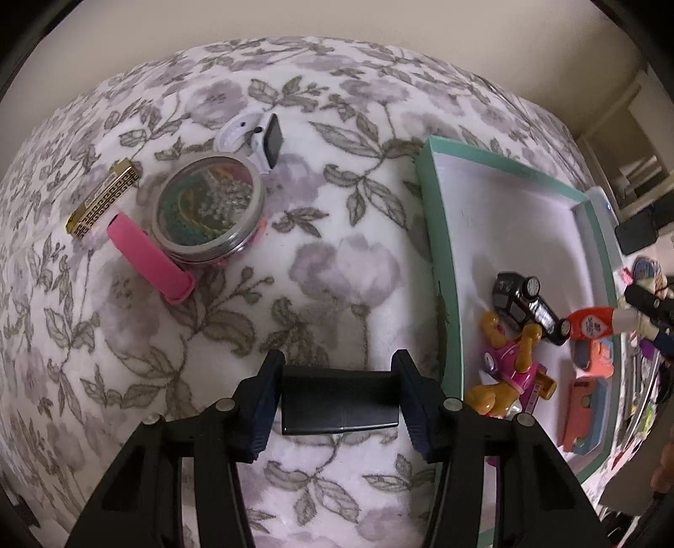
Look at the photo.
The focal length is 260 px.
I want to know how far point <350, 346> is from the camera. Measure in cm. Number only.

14.4

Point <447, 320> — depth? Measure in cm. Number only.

13.5

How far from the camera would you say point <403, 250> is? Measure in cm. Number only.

16.2

